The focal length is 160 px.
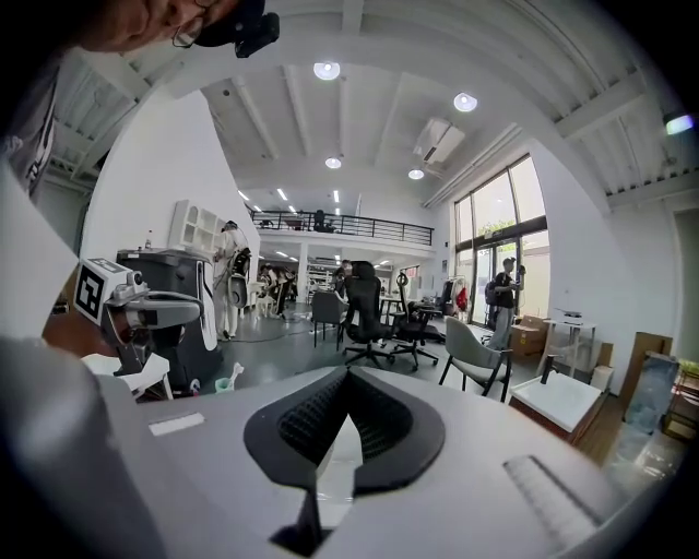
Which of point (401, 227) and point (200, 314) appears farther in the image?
point (401, 227)

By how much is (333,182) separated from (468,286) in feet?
20.417

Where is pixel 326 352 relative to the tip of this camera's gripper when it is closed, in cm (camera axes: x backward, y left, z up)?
(-201.4, 30.7, -85.0)

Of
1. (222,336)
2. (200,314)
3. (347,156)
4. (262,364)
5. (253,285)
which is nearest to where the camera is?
(200,314)

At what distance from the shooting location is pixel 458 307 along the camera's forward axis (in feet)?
14.400

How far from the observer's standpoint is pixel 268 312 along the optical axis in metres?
3.685

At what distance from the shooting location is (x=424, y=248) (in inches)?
241.53

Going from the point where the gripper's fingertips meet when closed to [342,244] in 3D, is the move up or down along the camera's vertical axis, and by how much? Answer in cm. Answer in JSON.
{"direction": "up", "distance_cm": 158.3}

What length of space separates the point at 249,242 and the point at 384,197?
5367 millimetres

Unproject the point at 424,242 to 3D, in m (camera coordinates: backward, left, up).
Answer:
(-6.305, -3.066, 1.727)

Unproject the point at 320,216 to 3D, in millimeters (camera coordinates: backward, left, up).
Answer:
(-6215, 1143, 2715)

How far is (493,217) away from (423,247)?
2815 millimetres

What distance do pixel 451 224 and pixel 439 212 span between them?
0.951 metres

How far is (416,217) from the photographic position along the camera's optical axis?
6.265 m

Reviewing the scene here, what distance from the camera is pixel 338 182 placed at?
20.036ft

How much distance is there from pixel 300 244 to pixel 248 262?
418.4 cm

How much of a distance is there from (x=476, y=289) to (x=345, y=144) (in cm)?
662.4

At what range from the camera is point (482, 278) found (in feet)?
13.273

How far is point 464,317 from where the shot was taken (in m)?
4.397

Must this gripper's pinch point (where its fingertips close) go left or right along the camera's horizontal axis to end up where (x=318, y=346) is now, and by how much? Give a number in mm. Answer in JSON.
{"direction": "left", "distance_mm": 442}

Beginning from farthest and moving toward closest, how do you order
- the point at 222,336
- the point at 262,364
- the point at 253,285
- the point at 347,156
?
the point at 347,156
the point at 253,285
the point at 222,336
the point at 262,364

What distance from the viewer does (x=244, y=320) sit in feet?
9.925

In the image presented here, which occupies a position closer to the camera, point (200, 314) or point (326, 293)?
point (200, 314)

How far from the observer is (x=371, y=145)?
4862 mm

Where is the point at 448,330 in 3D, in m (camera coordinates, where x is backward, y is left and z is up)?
(-1.050, -0.703, -0.321)

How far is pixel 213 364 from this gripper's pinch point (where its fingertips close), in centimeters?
172.9

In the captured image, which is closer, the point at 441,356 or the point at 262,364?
the point at 262,364
